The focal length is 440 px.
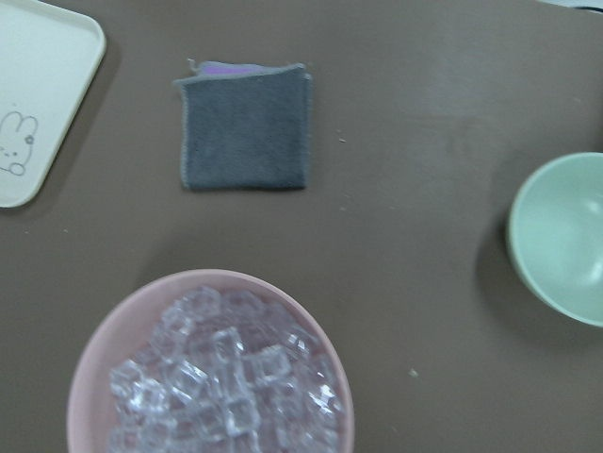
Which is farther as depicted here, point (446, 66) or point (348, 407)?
point (446, 66)

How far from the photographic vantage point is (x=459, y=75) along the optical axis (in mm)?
426

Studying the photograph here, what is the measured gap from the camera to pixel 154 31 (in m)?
0.469

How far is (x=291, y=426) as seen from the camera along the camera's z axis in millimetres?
333

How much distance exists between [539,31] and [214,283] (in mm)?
392

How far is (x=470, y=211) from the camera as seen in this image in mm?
400

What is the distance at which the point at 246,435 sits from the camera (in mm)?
337

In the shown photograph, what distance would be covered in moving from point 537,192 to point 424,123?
0.121 m

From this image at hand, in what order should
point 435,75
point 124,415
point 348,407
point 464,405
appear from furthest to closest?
point 435,75
point 464,405
point 124,415
point 348,407

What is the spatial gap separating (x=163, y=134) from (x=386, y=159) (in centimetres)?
22.6

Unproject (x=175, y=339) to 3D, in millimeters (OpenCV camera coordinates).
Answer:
(-102, 91, 349)

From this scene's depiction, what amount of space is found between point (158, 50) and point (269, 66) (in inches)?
4.84

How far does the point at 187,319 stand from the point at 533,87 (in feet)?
1.253

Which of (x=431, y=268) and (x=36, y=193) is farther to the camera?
(x=36, y=193)

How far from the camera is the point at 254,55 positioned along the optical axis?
0.451m

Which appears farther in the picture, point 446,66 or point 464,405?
point 446,66

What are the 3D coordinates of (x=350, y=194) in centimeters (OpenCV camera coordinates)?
(4.6, -2.9, 41.4)

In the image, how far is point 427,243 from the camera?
1.310ft

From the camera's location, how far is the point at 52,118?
0.459 meters

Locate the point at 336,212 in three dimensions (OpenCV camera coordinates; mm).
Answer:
(32, -12, 412)

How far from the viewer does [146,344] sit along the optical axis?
1.157 ft

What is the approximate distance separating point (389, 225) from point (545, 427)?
21.2 cm

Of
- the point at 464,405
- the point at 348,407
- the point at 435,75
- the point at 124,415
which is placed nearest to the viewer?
the point at 348,407
